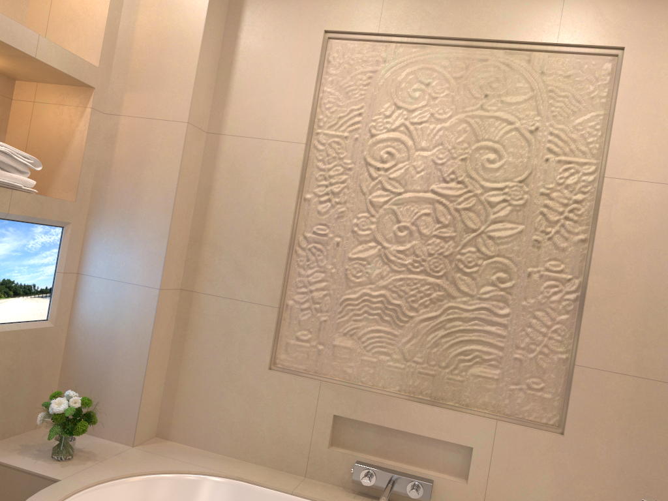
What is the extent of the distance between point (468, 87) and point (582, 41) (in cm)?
40

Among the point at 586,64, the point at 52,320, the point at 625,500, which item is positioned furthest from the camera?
the point at 52,320

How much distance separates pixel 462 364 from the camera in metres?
2.06

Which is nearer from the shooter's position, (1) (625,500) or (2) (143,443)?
(1) (625,500)

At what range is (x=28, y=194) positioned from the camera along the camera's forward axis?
1982 millimetres

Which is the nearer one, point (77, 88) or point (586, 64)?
point (586, 64)

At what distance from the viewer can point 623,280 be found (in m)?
1.92

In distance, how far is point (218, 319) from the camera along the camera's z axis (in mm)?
2277

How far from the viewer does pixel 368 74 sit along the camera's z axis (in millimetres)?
2206

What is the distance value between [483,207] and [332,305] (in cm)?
66

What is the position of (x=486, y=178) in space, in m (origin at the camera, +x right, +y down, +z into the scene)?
(0.55, -0.26, 2.07)

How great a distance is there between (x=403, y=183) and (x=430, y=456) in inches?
39.3

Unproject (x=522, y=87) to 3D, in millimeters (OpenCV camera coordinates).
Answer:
(669, -579, 2058)

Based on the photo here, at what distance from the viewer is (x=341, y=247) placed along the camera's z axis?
2.19 m

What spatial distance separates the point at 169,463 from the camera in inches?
81.7

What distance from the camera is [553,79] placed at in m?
2.03

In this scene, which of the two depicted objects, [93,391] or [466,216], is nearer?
[466,216]

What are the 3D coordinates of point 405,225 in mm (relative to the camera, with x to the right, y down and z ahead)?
(263, -93, 2134)

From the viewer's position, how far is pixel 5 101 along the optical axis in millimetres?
2282

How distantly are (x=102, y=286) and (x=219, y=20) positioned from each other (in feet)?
3.75

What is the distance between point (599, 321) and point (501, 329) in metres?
0.32

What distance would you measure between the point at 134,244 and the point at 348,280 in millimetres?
833

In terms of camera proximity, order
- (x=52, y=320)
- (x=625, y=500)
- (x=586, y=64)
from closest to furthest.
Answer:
(x=625, y=500) < (x=586, y=64) < (x=52, y=320)
